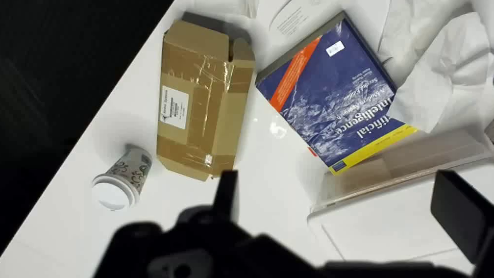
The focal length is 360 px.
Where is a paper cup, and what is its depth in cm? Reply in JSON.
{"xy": [117, 184], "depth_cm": 67.0}
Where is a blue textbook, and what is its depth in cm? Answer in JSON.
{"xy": [326, 84], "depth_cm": 60.3}
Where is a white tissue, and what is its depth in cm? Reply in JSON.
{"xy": [439, 91], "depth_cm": 58.3}
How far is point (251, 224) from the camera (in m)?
0.861
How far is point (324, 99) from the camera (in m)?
0.618
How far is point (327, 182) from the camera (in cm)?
71.7
